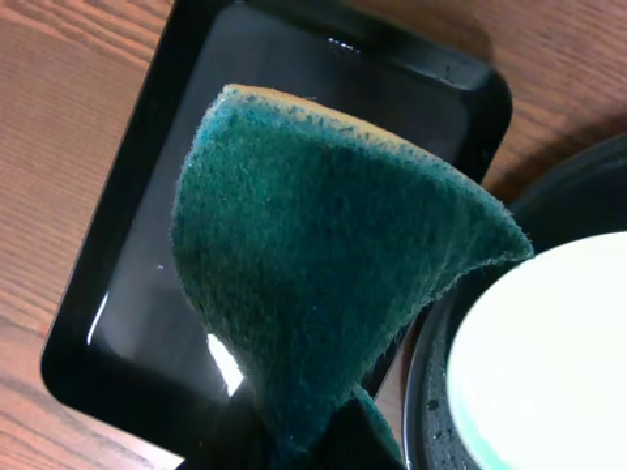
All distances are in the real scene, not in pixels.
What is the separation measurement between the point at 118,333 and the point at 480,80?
269 mm

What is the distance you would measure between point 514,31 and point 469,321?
17.7 centimetres

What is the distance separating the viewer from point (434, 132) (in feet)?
0.864

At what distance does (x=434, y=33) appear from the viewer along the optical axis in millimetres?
259

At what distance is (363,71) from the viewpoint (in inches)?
10.22

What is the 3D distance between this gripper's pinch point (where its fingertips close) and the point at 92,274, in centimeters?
20.4

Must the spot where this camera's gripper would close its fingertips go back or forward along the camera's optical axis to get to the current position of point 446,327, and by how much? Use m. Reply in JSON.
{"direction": "forward", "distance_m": 0.175}

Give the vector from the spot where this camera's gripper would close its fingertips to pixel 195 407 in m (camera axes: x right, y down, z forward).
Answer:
(-0.074, 0.083, 0.186)

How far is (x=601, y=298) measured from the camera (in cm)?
26.5

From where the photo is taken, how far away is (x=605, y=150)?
9.94 inches

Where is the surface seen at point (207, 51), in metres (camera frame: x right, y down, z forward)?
(-0.066, -0.113, 0.257)

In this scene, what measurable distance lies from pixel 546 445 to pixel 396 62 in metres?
0.261

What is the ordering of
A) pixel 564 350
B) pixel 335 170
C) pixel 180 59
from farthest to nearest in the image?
pixel 564 350
pixel 180 59
pixel 335 170

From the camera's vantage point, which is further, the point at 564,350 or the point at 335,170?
the point at 564,350

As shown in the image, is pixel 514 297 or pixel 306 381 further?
pixel 514 297

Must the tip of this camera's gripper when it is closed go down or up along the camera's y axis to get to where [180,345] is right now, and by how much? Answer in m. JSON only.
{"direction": "down", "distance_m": 0.040}

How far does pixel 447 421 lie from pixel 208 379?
0.160 meters

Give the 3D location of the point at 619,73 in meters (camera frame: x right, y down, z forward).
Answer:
(0.184, -0.097, 0.262)

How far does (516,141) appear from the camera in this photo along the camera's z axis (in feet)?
0.873

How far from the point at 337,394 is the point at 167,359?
0.791ft

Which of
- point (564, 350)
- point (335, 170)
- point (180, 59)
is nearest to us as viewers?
point (335, 170)

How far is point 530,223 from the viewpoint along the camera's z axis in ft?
0.857

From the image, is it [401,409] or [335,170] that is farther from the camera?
[401,409]

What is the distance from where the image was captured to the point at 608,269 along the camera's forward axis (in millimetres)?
257

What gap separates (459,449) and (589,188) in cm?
18.5

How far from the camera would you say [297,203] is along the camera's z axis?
0.208 feet

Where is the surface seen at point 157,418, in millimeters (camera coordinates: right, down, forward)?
(-101, 119, 268)
